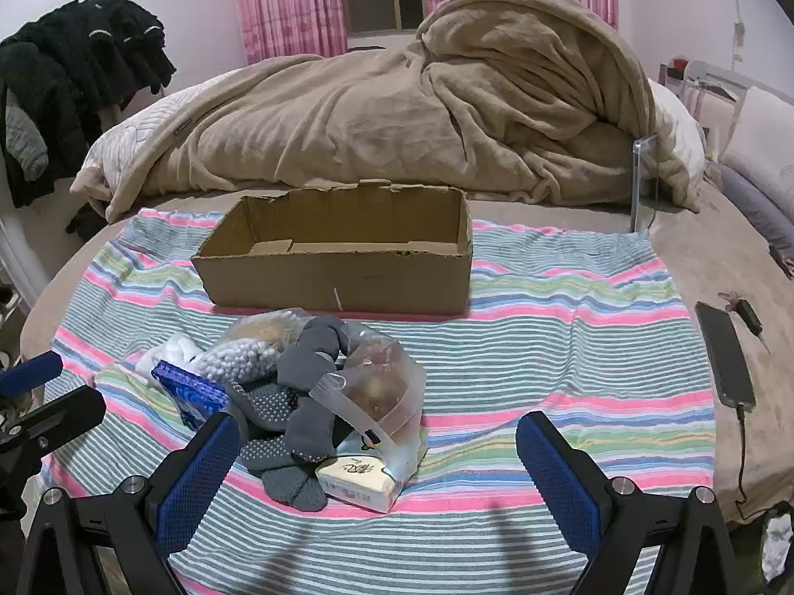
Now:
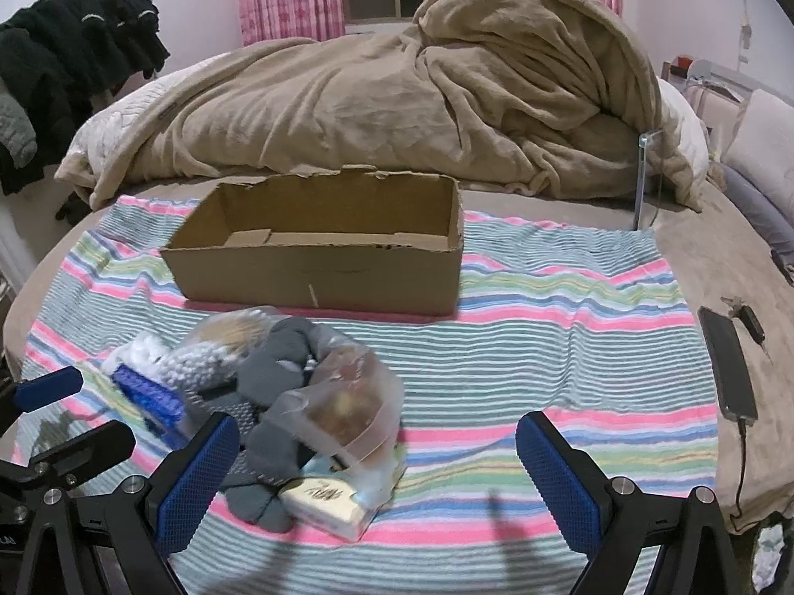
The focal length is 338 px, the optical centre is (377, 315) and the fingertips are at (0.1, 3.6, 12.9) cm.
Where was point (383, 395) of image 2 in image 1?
[408, 379]
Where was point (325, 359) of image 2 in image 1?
[355, 351]
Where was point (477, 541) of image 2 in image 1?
[495, 507]
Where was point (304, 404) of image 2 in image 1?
[342, 384]
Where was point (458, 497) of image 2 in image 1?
[476, 469]
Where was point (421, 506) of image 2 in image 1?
[443, 479]
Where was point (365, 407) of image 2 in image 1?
[393, 389]
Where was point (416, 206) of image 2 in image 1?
[428, 216]
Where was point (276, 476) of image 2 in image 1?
[314, 454]
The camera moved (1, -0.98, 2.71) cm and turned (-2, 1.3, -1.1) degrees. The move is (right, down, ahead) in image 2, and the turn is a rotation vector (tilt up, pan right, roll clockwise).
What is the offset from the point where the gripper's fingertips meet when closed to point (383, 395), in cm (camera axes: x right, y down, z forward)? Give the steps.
In image 1: (408, 379)
Lens distortion: small
Corrected for the turn = (408, 379) rotated by (2, -1.3, 1.1) degrees = (399, 367)
Shift in y = 367 - 395 = -28 px
Pixels from centre = 367 - 315 = 52 px
Depth = (focal length * move down - pixels from centre * move ahead) / shift = (338 * (-0.98) - 52 * 2.71) / (-28) = (-331.24 - 140.92) / (-28) = -472.16 / (-28) = 16.9 cm
Right of the camera = (x - centre x) * depth / focal length = (383 - 377) * 16.9 / 338 = 0.3 cm
Down from the camera = (y - centre y) * depth / focal length = (395 - 315) * 16.9 / 338 = 4.0 cm
Offset = (right, down, depth) - fingertips = (0.3, 4.0, 16.9) - (0.1, 3.6, 12.9) = (0.2, 0.4, 4.0) cm
If I closed now, would that point be between the fingertips? no
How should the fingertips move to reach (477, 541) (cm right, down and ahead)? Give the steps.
In image 1: (495, 507)
Lens distortion: too large to triangulate
Estimated depth ~ 13.0 cm
Right of the camera ~ 4.8 cm
Down from the camera ~ 10.8 cm
Offset = (right, down, depth) - fingertips = (4.8, 10.8, 13.0) - (0.1, 3.6, 12.9) = (4.7, 7.2, 0.1) cm
If I closed now, would that point be between the fingertips? no
